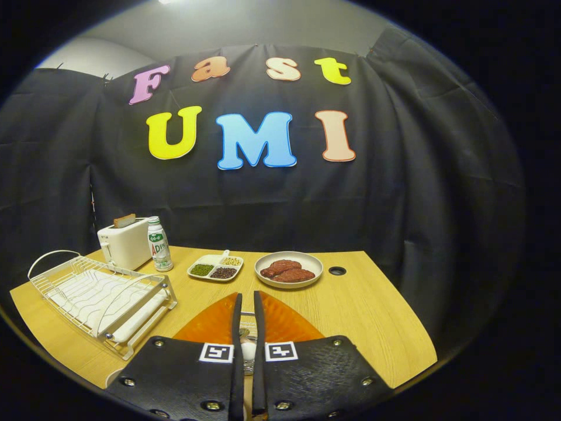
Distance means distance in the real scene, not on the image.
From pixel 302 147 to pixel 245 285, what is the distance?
0.670m

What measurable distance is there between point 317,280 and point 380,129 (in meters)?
0.830

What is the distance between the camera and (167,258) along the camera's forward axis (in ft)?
1.646

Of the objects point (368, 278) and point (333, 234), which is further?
point (333, 234)

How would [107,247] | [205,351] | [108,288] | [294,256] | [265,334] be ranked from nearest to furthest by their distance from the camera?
1. [205,351]
2. [265,334]
3. [108,288]
4. [107,247]
5. [294,256]

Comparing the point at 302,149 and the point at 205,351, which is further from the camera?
the point at 302,149

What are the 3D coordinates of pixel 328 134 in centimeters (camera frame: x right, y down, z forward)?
(23.0, -39.5, 80.0)

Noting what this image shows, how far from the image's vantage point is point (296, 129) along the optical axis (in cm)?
78.9

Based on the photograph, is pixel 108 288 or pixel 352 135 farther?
pixel 352 135

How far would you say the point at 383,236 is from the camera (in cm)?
83.9

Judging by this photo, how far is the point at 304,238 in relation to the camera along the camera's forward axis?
33.96 inches

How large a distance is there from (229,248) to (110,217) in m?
0.719

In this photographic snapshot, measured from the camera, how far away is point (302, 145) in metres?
0.802

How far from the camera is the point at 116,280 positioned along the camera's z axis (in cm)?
36.2

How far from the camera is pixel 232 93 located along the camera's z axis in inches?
29.06

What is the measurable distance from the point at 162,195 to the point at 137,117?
0.539m

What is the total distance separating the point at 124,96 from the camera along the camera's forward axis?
64.2 cm

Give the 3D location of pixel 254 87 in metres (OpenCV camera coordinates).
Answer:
(-0.094, -0.688, 0.741)

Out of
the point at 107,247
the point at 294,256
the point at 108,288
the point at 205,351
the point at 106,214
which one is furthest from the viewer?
the point at 106,214

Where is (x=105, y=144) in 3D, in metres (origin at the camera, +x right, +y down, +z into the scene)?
(-0.963, -0.459, 0.677)

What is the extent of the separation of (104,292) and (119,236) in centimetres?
20.0

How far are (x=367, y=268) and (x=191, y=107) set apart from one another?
1.061m

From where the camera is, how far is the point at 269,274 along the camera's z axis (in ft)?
1.656
